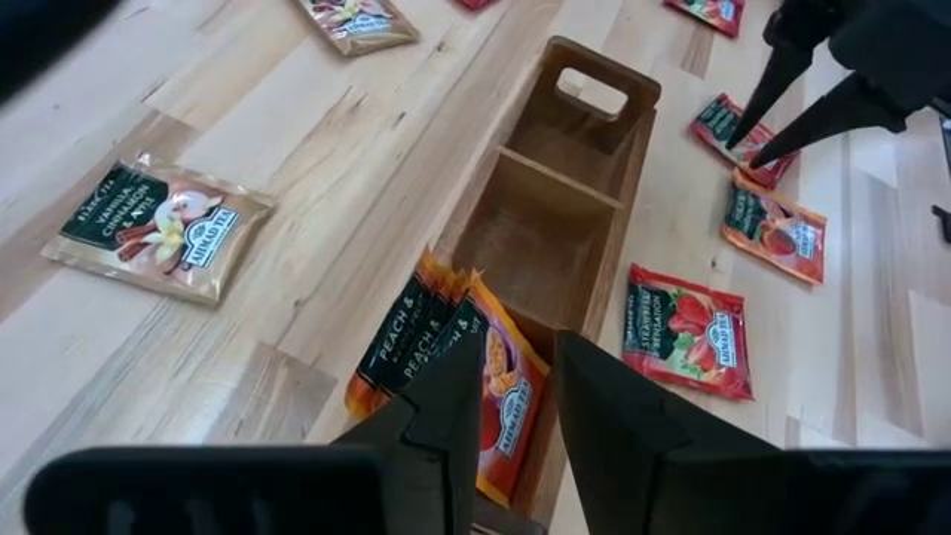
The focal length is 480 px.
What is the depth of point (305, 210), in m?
0.250
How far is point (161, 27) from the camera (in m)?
0.283
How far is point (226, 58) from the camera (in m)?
0.284
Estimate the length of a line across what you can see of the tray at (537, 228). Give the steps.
Real size ≈ 7.7 cm
Edges: (482, 158), (624, 233)
Size in the image = sqrt((624 - 482)^2 + (233 - 158)^2) = 161 px
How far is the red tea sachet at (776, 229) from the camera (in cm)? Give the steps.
Real size ≈ 7.4 cm
Edges: (729, 204), (823, 255)
Size in the image = sqrt((823 - 729)^2 + (255 - 204)^2) = 107 px
Depth = focal length * real size / size in the image = 480 * 7.4 / 107 = 33.2 cm
